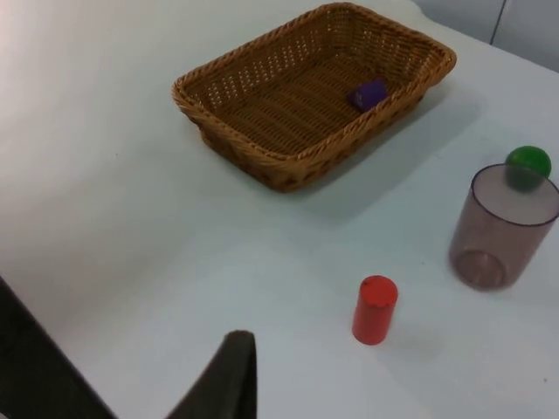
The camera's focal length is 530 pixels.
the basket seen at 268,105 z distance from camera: 64.4 cm
